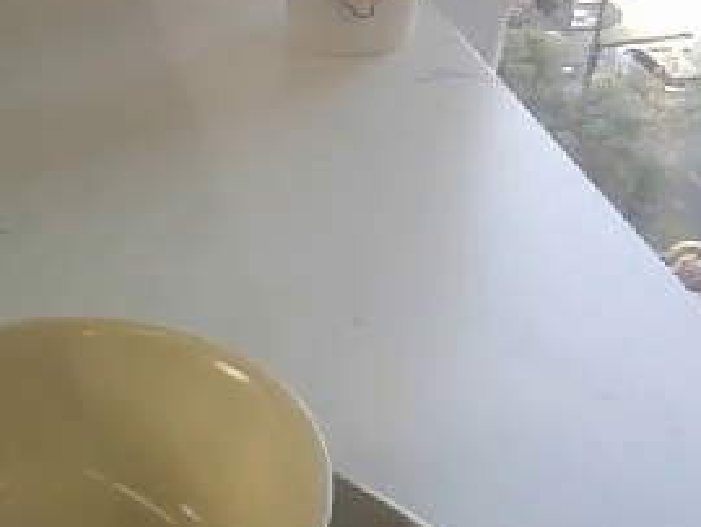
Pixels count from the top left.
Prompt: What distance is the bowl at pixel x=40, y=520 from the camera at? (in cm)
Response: 33.7 cm

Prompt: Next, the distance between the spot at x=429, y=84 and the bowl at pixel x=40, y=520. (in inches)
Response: 15.0 in

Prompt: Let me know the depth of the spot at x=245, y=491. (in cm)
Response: 32.4 cm

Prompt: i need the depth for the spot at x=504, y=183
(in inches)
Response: 22.5 in

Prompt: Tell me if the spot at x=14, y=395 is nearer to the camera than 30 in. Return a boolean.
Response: true

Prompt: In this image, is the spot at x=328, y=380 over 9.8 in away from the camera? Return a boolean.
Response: true

